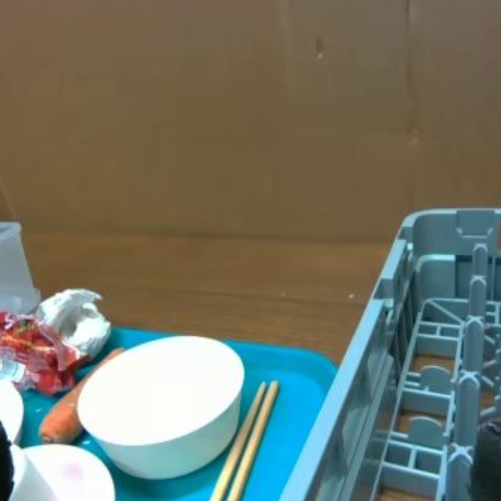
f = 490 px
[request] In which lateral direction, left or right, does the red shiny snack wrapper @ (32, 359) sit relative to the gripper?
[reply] left
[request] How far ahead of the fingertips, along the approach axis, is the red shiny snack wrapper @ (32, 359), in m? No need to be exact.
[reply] around 0.31 m
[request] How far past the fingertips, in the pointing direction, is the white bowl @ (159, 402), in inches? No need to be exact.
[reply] around 8 in
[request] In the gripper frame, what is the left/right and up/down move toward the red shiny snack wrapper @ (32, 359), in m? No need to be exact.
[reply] 0.20 m to the left, 0.20 m down
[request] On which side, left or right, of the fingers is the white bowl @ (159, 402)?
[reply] left
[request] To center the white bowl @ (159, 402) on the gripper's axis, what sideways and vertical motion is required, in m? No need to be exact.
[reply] 0.06 m to the left, 0.16 m down
